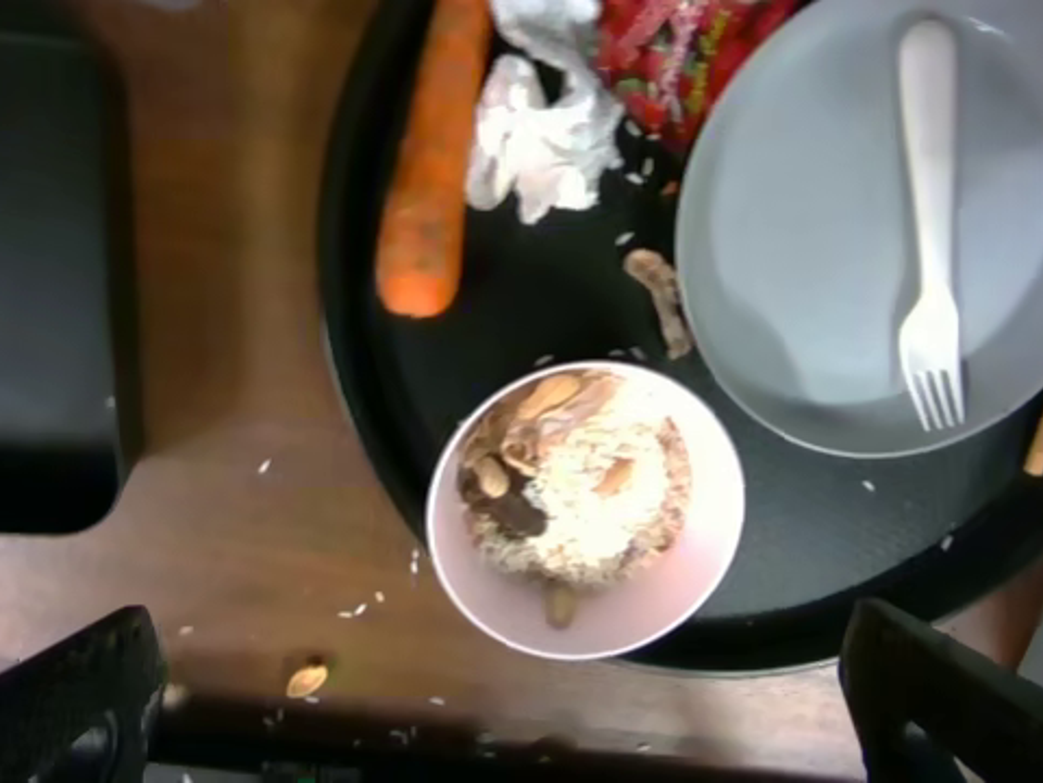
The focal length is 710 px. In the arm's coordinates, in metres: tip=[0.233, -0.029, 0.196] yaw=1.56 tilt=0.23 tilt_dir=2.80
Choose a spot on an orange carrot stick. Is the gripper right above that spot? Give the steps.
Orange carrot stick: pixel (424, 164)
Where the gripper would land: (468, 358)
Error right in the picture ≈ -0.016 m
Error up in the picture ≈ 0.076 m
Picture right, in the arm's axes = (cos(yaw), sin(yaw)) = (cos(1.56), sin(1.56)) = (0.011, 1.000)
Picture up, in the arm's axes = (-sin(yaw), cos(yaw)) = (-1.000, 0.011)
Move = error right * picture right + error up * picture up = -0.016 * (0.011, 1.000) + 0.076 * (-1.000, 0.011) = (-0.076, -0.015) m
New position = tip + move = (0.233, -0.029) + (-0.076, -0.015) = (0.157, -0.044) m
Distance to move = sqrt((-0.076)^2 + (-0.015)^2) = 0.077 m
Lined up (within 0.02 m)? 0.077 >= 0.02, so no
